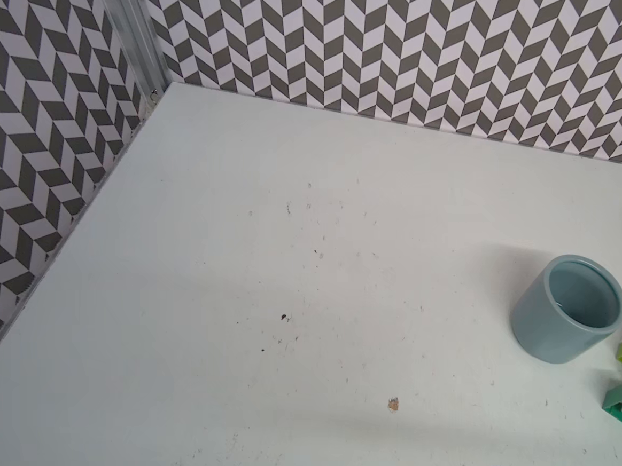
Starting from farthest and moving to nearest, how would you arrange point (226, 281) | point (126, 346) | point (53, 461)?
point (226, 281) → point (126, 346) → point (53, 461)

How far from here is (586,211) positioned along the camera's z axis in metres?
0.427

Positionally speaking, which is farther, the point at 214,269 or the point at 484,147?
the point at 484,147

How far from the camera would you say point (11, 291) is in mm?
397

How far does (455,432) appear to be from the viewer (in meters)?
0.274

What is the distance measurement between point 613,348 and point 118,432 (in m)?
0.459

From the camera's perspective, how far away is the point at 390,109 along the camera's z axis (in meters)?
0.534

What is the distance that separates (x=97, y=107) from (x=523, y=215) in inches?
20.87

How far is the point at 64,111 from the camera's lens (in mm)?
447

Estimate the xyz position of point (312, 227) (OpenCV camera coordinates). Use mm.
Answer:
(7, -4, 416)

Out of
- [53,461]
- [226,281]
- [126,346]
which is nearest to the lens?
[53,461]

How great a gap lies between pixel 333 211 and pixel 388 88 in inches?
8.05

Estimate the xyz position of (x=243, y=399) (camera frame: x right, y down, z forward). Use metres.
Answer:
(-0.054, 0.133, 0.303)

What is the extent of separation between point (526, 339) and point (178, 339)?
32.5 cm

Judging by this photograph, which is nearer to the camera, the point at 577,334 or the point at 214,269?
the point at 577,334

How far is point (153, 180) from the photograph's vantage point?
0.464 metres

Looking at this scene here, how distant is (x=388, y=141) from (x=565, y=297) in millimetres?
302

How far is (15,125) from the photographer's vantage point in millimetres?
395

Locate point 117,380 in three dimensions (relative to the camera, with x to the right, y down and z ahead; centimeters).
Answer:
(-15.7, 11.7, 32.0)

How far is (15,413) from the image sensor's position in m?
0.309

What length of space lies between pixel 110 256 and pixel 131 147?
0.514 feet

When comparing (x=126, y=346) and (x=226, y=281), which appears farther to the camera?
(x=226, y=281)

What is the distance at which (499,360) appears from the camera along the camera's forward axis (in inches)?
12.18
